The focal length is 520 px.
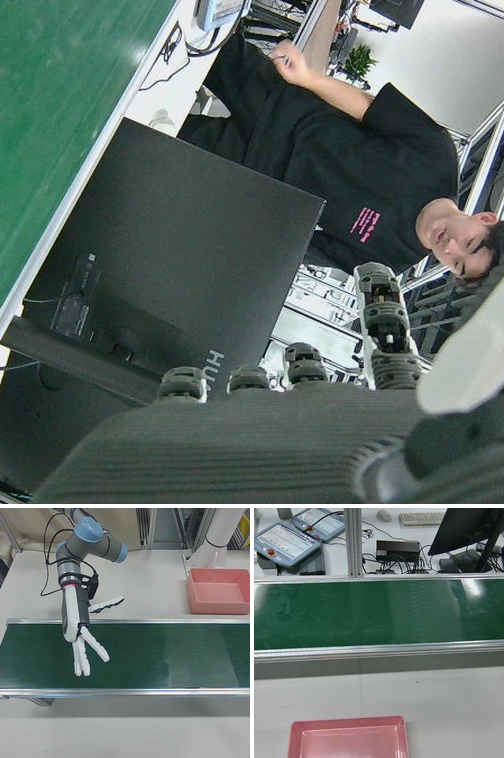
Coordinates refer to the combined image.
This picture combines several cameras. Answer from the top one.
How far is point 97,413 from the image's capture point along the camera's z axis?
689 millimetres

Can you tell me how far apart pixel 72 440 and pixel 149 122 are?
66.3 centimetres

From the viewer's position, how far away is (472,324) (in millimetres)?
78

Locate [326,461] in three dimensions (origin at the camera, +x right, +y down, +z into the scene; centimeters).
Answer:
(1.1, 3.1, 7.7)

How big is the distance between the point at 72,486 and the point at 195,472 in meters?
0.02

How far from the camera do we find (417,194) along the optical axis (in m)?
1.41

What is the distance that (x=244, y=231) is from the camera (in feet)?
1.98

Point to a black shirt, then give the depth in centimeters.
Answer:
[362, 153], 141.9 centimeters

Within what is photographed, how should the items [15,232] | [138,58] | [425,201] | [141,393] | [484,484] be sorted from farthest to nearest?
[425,201] > [141,393] > [138,58] > [15,232] > [484,484]

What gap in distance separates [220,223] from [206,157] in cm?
7.9

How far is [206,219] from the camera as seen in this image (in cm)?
61.5

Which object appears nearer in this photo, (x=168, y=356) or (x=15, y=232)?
(x=15, y=232)

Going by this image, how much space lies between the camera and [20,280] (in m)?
0.28

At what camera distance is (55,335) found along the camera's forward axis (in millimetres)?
594

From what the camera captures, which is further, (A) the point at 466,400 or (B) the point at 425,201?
(B) the point at 425,201

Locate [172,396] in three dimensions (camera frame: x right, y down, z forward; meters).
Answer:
(-0.027, 0.049, 0.176)

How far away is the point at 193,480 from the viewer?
0.08 meters

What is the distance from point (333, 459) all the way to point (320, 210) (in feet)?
1.69
